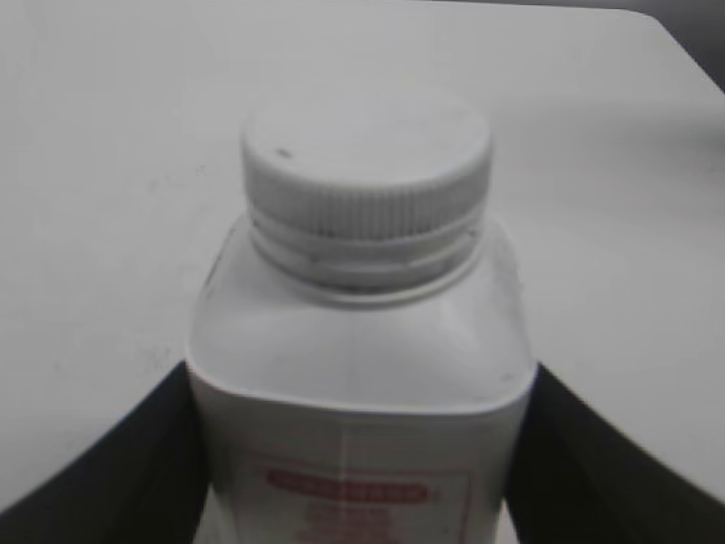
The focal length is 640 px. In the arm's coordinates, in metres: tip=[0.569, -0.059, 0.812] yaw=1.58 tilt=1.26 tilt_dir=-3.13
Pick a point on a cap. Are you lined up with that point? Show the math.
Cap: at (368, 166)
Spot straight below the gripper: (357, 408)
Error right in the image ≈ 0.002 m
Error up in the image ≈ 0.007 m
Image right, in the arm's axes = (cos(yaw), sin(yaw)) = (cos(1.58), sin(1.58)) = (-0.009, 1.000)
Image up, in the arm's axes = (-sin(yaw), cos(yaw)) = (-1.000, -0.009)
Move = error right × image right + error up × image up = 0.002 × (-0.009, 1.000) + 0.007 × (-1.000, -0.009) = (-0.007, 0.002) m
Goal = tip + move = (0.569, -0.059) + (-0.007, 0.002) = (0.562, -0.057) m
Length of the move = √((-0.007)² + 0.002²) = 0.007 m
Lined up (within 0.02 m)? 0.007 < 0.02, so yes
